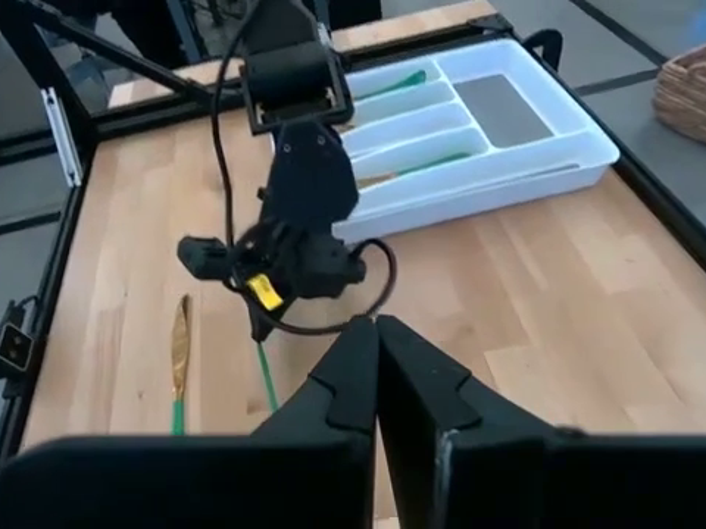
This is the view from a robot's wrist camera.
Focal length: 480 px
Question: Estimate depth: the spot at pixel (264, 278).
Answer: It's roughly 41.0 centimeters from the lens.

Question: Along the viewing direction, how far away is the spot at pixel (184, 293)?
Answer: 56.4 centimeters from the camera.

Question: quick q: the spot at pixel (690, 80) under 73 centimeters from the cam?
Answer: no

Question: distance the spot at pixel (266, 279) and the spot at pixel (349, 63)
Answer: Close to 54.9 centimeters.

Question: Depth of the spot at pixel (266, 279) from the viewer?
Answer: 41.1 centimeters.

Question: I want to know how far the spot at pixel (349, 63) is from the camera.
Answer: The camera is 82.1 centimeters from the spot at pixel (349, 63).

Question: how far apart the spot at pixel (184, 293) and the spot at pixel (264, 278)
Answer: Roughly 20.0 centimeters.

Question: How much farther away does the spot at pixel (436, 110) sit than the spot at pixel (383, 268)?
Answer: It's 10.2 centimeters farther away.

